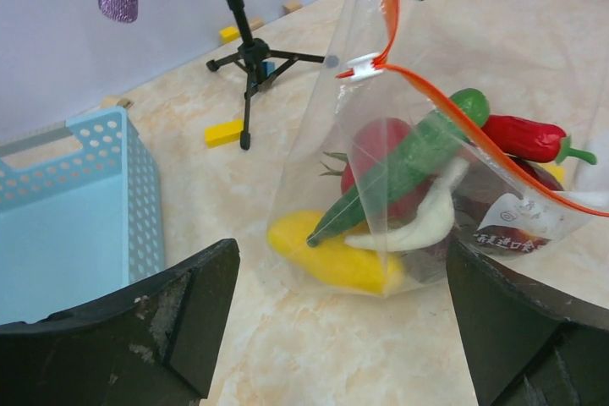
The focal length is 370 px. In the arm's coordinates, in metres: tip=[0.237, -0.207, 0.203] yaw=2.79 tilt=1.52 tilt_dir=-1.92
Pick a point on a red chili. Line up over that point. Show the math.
Red chili: at (531, 139)
Where the gripper would land: (365, 366)
Offset right in the picture ≈ 0.117 m
Offset up in the picture ≈ 0.093 m
Picture right, in the arm's axes = (cos(yaw), sin(yaw)) = (cos(2.79), sin(2.79)) = (-0.939, 0.344)
Picture up, in the arm's axes = (-sin(yaw), cos(yaw)) = (-0.344, -0.939)
Move = offset right × picture right + offset up × picture up = 0.117 × (-0.939, 0.344) + 0.093 × (-0.344, -0.939) = (-0.142, -0.047) m
Target = tip + move = (0.237, -0.207) + (-0.142, -0.047) = (0.095, -0.254) m
Distance to move = √((-0.142)² + (-0.047)²) = 0.150 m
Lined up before moving (within 0.02 m)? 0.150 ≥ 0.02, so no
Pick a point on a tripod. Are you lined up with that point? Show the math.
Tripod: at (255, 51)
Where the gripper would land: (365, 366)
Offset right in the picture ≈ -0.116 m
Offset up in the picture ≈ 0.351 m
Picture right, in the arm's axes = (cos(yaw), sin(yaw)) = (cos(2.79), sin(2.79)) = (-0.939, 0.344)
Picture up, in the arm's axes = (-sin(yaw), cos(yaw)) = (-0.344, -0.939)
Move = offset right × picture right + offset up × picture up = -0.116 × (-0.939, 0.344) + 0.351 × (-0.344, -0.939) = (-0.012, -0.369) m
Target = tip + move = (0.237, -0.207) + (-0.012, -0.369) = (0.225, -0.576) m
Distance to move = √((-0.012)² + (-0.369)²) = 0.369 m
Lined up (within 0.02 m)? 0.369 ≥ 0.02, so no
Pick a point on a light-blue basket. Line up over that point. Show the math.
Light-blue basket: at (70, 236)
Where the gripper would land: (365, 366)
Offset right in the picture ≈ -0.317 m
Offset up in the picture ≈ 0.139 m
Picture right, in the arm's axes = (cos(yaw), sin(yaw)) = (cos(2.79), sin(2.79)) = (-0.939, 0.344)
Picture up, in the arm's axes = (-sin(yaw), cos(yaw)) = (-0.344, -0.939)
Move = offset right × picture right + offset up × picture up = -0.317 × (-0.939, 0.344) + 0.139 × (-0.344, -0.939) = (0.250, -0.240) m
Target = tip + move = (0.237, -0.207) + (0.250, -0.240) = (0.487, -0.447) m
Distance to move = √(0.250² + (-0.240)²) = 0.347 m
Lined up before moving (within 0.02 m)? 0.347 ≥ 0.02, so no
